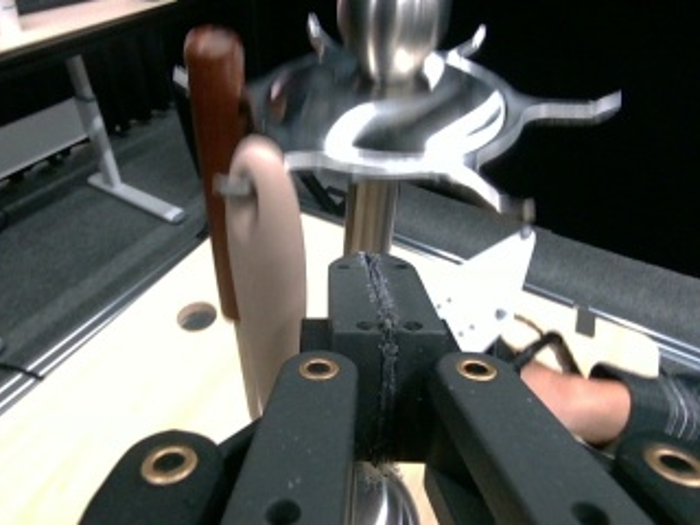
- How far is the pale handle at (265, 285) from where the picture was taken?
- The depth is 5.5 in.
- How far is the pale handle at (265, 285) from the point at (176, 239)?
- 65.5 in or so.
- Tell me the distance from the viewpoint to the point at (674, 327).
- The point at (674, 327) sits about 58.8 in away.
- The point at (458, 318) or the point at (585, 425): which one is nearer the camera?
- The point at (458, 318) is closer.
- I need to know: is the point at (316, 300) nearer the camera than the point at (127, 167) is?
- yep
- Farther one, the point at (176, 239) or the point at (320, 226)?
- the point at (176, 239)
